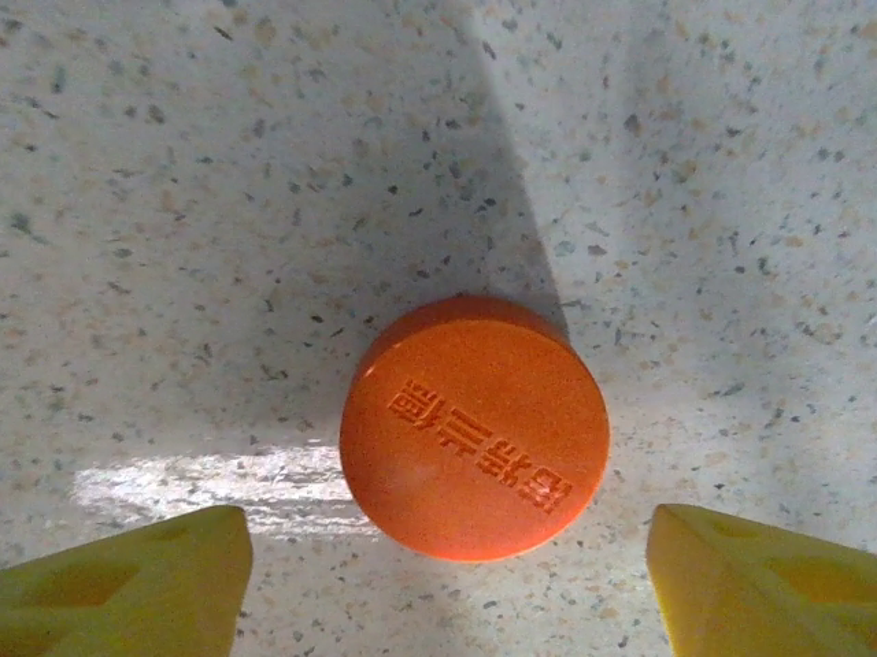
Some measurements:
lateral/vertical alignment correction for the round cap
Measure in millimetres.
right by 5 mm, up by 14 mm
In the direction the gripper is pointing, how far off is the round cap? Measure in millimetres.
12 mm
